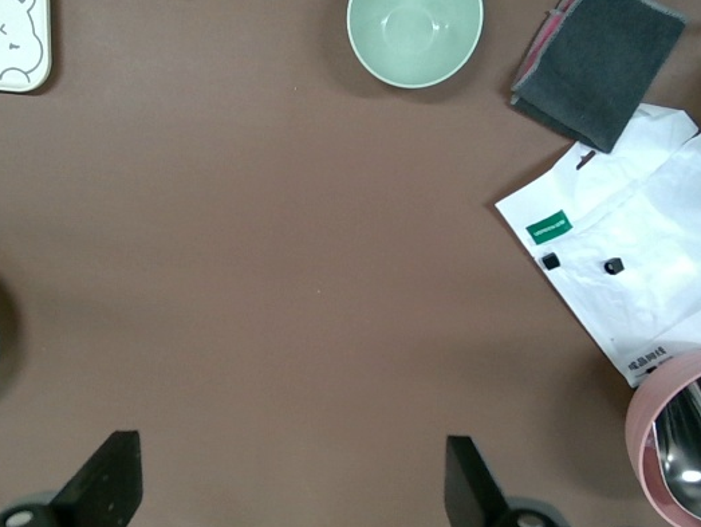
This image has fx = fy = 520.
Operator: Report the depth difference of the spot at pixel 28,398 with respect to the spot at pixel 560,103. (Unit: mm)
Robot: 95
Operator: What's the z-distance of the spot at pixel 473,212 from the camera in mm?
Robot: 552
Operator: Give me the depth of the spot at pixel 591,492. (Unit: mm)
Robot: 627
